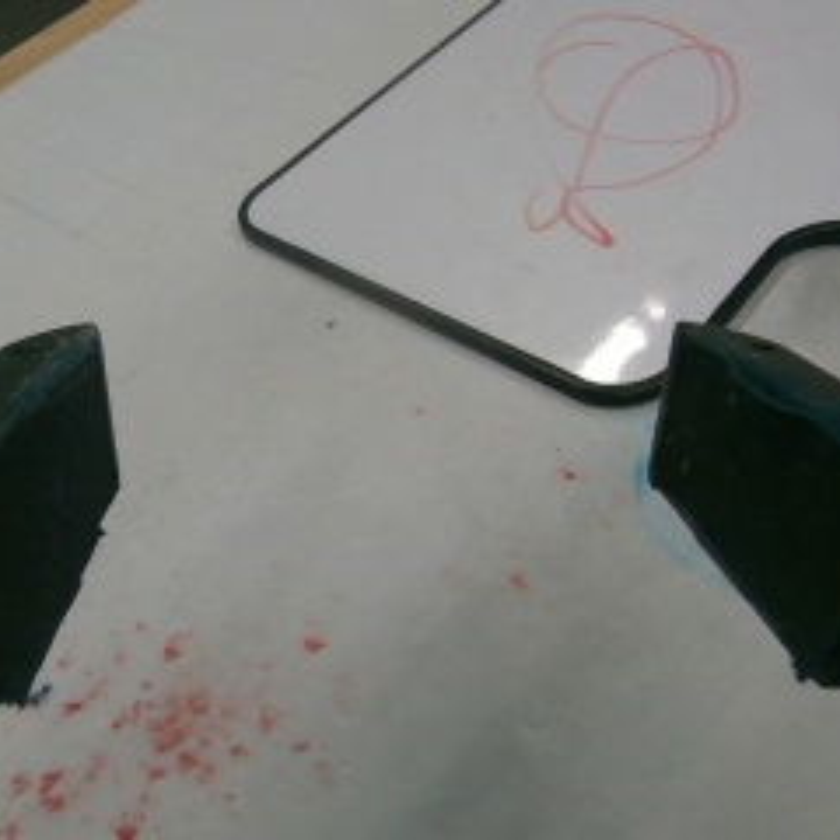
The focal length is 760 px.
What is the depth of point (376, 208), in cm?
24.6
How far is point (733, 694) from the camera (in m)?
0.138
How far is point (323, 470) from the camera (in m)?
0.190
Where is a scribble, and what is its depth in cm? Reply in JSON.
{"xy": [638, 82], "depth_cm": 25.4}
